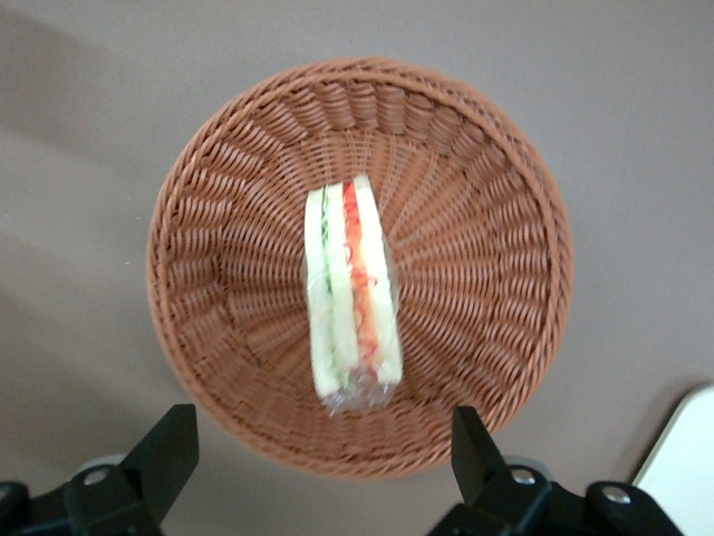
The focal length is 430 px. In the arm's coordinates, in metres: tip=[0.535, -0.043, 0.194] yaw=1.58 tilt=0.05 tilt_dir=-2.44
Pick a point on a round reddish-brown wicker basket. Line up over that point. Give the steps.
Round reddish-brown wicker basket: pixel (223, 201)
Going straight down, the gripper lands at: (341, 353)
Gap right in the image ≈ -0.095 m
Gap up in the image ≈ 0.086 m
Image right, in the arm's axes = (cos(yaw), sin(yaw)) = (cos(1.58), sin(1.58)) = (-0.009, 1.000)
Image up, in the arm's axes = (-sin(yaw), cos(yaw)) = (-1.000, -0.009)
Move = gap right × image right + gap up × image up = -0.095 × (-0.009, 1.000) + 0.086 × (-1.000, -0.009) = (-0.085, -0.096) m
New position = tip + move = (0.535, -0.043) + (-0.085, -0.096) = (0.450, -0.139) m
Length of the move = √((-0.085)² + (-0.096)²) = 0.128 m
Lined up before moving (within 0.02 m)? 0.128 ≥ 0.02, so no
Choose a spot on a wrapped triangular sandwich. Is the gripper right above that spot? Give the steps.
Wrapped triangular sandwich: pixel (351, 298)
Going straight down, the gripper lands at: (341, 353)
Gap right in the image ≈ 0.005 m
Gap up in the image ≈ 0.027 m
Image right, in the arm's axes = (cos(yaw), sin(yaw)) = (cos(1.58), sin(1.58)) = (-0.009, 1.000)
Image up, in the arm's axes = (-sin(yaw), cos(yaw)) = (-1.000, -0.009)
Move = gap right × image right + gap up × image up = 0.005 × (-0.009, 1.000) + 0.027 × (-1.000, -0.009) = (-0.027, 0.005) m
New position = tip + move = (0.535, -0.043) + (-0.027, 0.005) = (0.508, -0.038) m
Length of the move = √((-0.027)² + 0.005²) = 0.027 m
Lined up (within 0.02 m)? 0.027 ≥ 0.02, so no
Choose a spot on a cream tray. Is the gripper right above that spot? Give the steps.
Cream tray: pixel (685, 469)
Going straight down, the gripper lands at: (341, 353)
Gap right in the image ≈ 0.284 m
Gap up in the image ≈ -0.143 m
Image right, in the arm's axes = (cos(yaw), sin(yaw)) = (cos(1.58), sin(1.58)) = (-0.009, 1.000)
Image up, in the arm's axes = (-sin(yaw), cos(yaw)) = (-1.000, -0.009)
Move = gap right × image right + gap up × image up = 0.284 × (-0.009, 1.000) + (-0.143) × (-1.000, -0.009) = (0.140, 0.285) m
New position = tip + move = (0.535, -0.043) + (0.140, 0.285) = (0.675, 0.242) m
Length of the move = √(0.140² + 0.285²) = 0.318 m
Lined up (within 0.02 m)? 0.318 ≥ 0.02, so no
